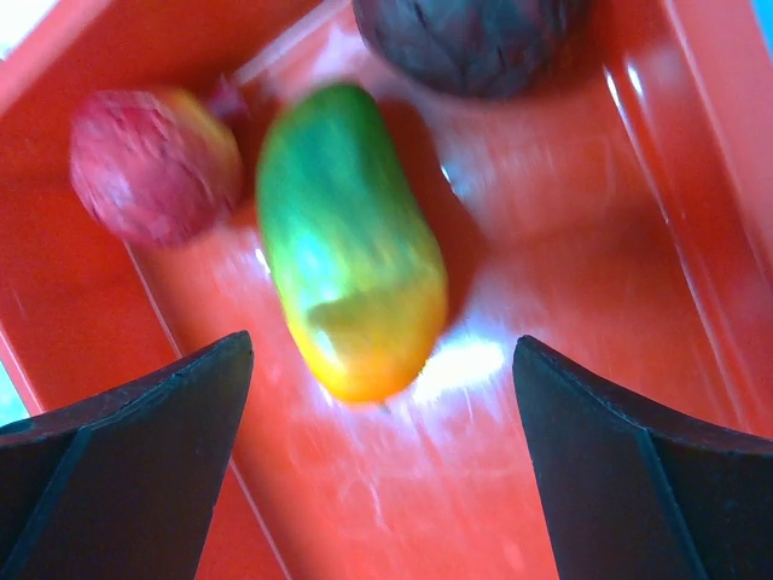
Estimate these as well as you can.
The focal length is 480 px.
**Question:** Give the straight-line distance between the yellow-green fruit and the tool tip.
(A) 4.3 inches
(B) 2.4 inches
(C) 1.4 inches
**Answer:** C

